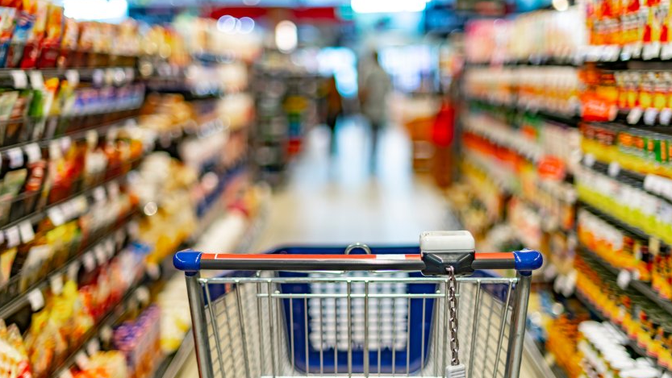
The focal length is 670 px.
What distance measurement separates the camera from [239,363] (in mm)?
2619

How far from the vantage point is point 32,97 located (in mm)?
2493

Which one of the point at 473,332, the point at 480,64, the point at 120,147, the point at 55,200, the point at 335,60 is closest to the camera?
the point at 473,332

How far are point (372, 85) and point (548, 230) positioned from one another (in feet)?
22.3

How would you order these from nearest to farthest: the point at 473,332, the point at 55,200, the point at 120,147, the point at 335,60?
the point at 473,332 → the point at 55,200 → the point at 120,147 → the point at 335,60

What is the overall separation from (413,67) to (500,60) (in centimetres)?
1911

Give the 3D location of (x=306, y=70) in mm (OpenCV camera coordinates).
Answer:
(-742, -2950, 16624)

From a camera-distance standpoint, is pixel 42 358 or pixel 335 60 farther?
pixel 335 60

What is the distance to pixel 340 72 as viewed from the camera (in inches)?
986

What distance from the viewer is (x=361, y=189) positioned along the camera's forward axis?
944 centimetres

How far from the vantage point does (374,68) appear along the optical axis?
10.6 metres

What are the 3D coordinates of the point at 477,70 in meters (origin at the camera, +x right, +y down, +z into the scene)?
(1.38, -1.15, 6.49)

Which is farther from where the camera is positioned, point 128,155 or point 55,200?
point 128,155

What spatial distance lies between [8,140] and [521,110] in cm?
376

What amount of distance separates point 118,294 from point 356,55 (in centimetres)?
1995

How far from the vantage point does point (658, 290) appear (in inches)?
102

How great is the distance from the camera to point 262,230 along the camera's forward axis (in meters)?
6.98

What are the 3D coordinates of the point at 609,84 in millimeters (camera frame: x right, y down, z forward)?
(1254, -481, 3070)

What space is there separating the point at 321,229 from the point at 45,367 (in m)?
4.60

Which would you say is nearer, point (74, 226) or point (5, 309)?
point (5, 309)

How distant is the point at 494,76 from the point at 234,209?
2.68 metres

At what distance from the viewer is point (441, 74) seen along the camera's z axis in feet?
50.9

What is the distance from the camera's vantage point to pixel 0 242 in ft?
7.39
